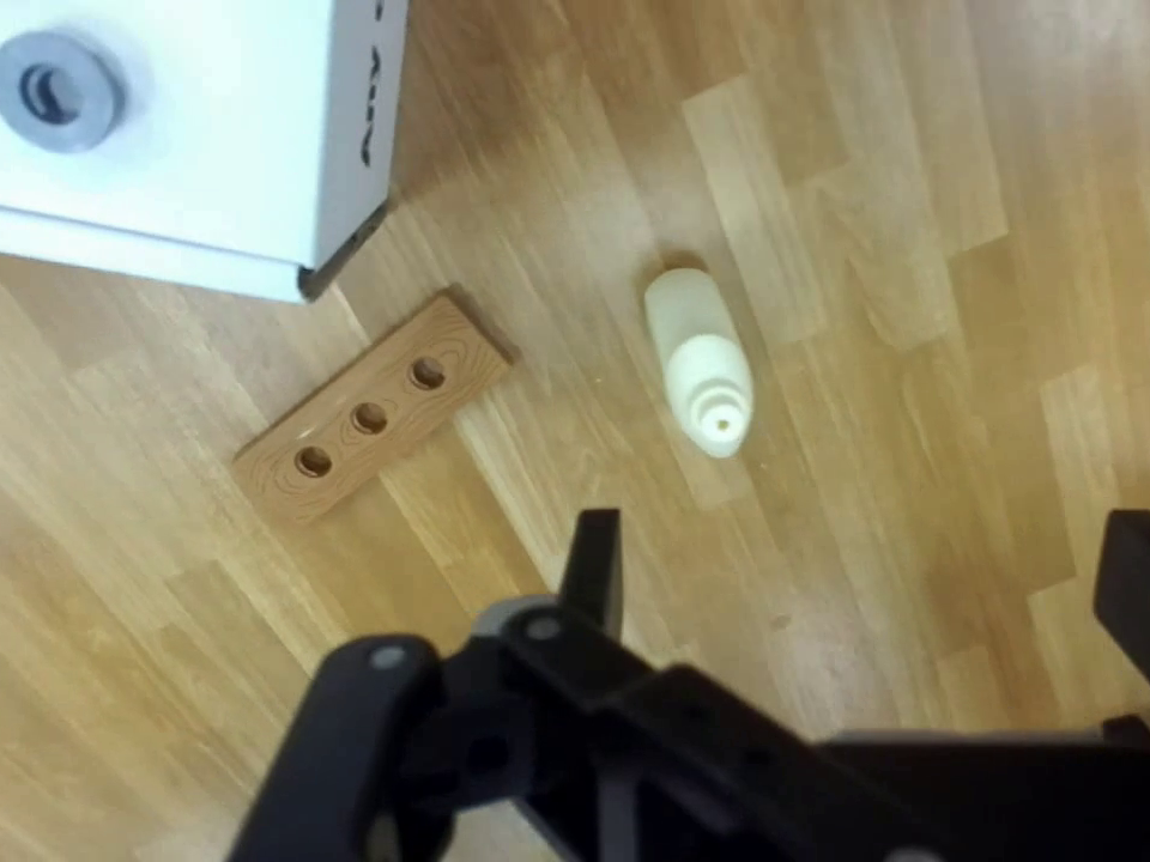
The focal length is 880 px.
Query: For the flat brown wood-grained strip, is its width over 1.2 in?
Result: yes
Query: Give me the depth of the flat brown wood-grained strip. (in inches) Leave out the unit.
Result: 13.4
